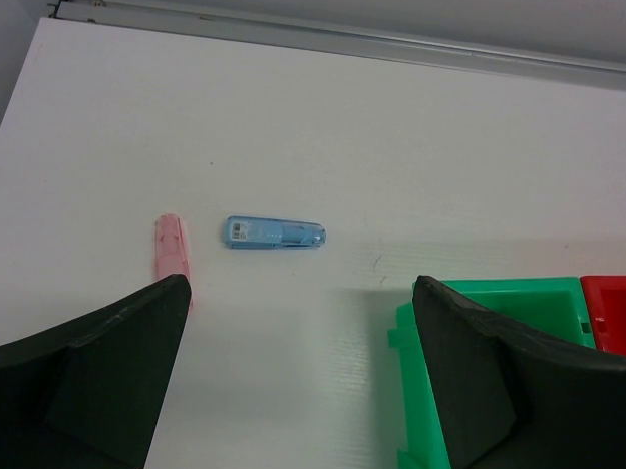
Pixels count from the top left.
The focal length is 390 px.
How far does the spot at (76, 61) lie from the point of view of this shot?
Roughly 0.378 m from the viewpoint.

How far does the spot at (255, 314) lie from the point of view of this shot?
Roughly 0.317 m from the viewpoint.

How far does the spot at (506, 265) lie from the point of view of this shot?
Roughly 0.345 m from the viewpoint.

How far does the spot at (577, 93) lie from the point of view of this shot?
Roughly 0.409 m from the viewpoint.

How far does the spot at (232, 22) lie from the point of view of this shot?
Roughly 0.423 m from the viewpoint.

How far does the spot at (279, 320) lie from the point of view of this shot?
Roughly 0.317 m from the viewpoint.

